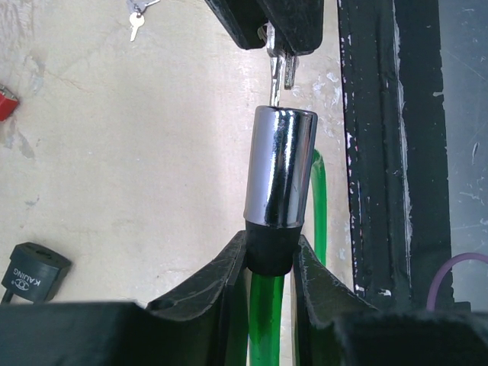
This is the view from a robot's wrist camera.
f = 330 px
**Question:** For someone standing across from the camera and looking straight back at it, is the cylinder at (284, 125) to the left or right of the small silver key at (138, 20)?
**Answer:** left

**Question:** If this photo were flipped top-to-bottom, would the small silver key at (138, 20) appear to the right or left of the cylinder at (284, 125)?
**Answer:** left

